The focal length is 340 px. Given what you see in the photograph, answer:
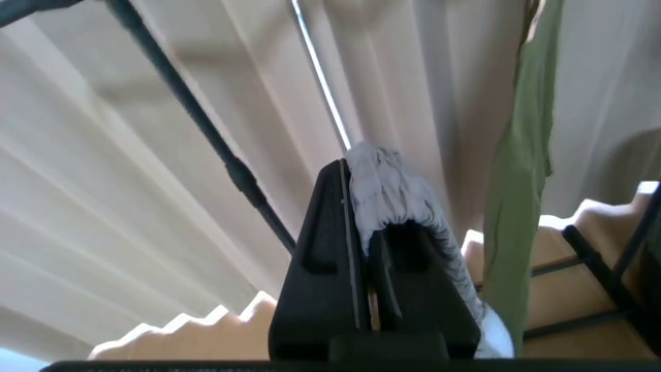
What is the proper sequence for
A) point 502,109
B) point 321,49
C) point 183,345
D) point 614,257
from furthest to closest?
point 183,345 > point 614,257 > point 502,109 > point 321,49

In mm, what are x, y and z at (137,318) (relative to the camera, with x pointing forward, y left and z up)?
(1246, 698, -499)

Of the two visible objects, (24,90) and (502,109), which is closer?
(24,90)

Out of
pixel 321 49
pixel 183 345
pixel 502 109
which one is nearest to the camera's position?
pixel 321 49

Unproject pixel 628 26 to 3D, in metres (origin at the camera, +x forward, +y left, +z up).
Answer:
(0.655, -0.603, 0.315)

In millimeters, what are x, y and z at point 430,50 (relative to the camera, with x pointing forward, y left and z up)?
(640, -202, 260)

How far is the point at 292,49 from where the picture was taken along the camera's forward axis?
59.9 cm

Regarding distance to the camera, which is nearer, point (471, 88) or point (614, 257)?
point (471, 88)

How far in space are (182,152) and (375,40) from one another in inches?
18.35

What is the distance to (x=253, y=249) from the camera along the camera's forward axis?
1030 mm

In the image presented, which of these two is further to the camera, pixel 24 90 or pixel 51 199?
pixel 51 199

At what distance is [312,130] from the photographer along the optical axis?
2.442 ft

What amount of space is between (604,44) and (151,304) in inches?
58.45

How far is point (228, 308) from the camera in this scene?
128.0 cm

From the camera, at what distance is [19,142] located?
676mm

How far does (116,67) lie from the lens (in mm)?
585

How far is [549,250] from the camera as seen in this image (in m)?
1.078

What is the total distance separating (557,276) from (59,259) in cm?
147.8

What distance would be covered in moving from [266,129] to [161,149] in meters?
0.225

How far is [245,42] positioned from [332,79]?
0.171m

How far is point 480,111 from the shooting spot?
77.2 centimetres

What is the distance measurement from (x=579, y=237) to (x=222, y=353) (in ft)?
4.283

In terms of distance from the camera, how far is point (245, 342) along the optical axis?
1.250 metres
